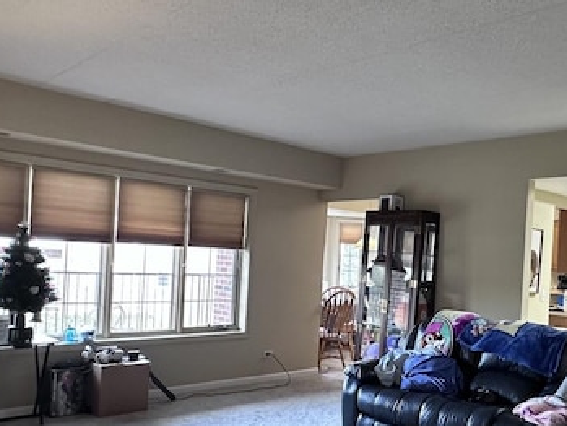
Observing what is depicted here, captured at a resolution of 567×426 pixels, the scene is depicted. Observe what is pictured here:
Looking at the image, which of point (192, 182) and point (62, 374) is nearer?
point (62, 374)

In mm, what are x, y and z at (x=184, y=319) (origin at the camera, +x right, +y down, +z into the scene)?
(-978, 1088, 6043)

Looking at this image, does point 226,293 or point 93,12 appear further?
point 226,293

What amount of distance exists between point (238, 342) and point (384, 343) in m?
1.57

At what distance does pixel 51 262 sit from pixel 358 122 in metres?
2.89

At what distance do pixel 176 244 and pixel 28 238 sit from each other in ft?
4.67

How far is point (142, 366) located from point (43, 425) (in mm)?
840

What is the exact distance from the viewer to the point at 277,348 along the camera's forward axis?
653 centimetres

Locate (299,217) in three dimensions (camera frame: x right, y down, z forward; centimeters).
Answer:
(21, 5, 677)

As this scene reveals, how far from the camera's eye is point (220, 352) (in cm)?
608

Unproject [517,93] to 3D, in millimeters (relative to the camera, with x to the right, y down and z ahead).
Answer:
(1541, -790, 3711)

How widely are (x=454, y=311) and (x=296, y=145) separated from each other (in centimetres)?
242

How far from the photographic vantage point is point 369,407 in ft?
13.5

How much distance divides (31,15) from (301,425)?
3378 millimetres

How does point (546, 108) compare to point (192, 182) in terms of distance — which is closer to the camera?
point (546, 108)

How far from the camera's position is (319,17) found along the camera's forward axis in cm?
287

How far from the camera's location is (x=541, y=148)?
15.4 ft

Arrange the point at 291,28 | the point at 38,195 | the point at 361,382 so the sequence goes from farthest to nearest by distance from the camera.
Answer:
the point at 38,195
the point at 361,382
the point at 291,28

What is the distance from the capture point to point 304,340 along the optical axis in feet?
22.3

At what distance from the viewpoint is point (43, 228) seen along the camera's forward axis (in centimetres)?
518

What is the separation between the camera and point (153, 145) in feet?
17.4

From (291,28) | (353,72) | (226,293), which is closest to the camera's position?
(291,28)

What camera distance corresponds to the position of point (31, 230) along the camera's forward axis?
16.9 ft
